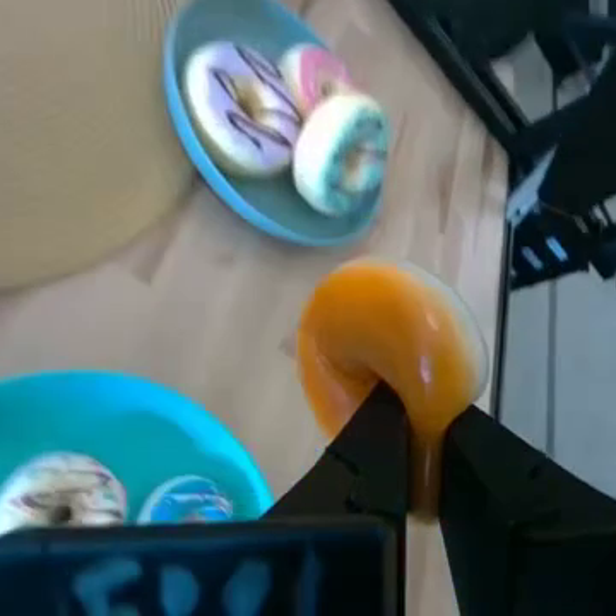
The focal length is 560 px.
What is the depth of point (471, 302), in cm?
52.6
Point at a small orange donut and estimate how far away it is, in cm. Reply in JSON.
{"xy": [387, 331], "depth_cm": 9.9}
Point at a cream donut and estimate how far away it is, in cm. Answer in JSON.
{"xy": [245, 117], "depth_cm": 33.0}
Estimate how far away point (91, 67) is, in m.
0.29
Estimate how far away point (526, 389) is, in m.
2.27
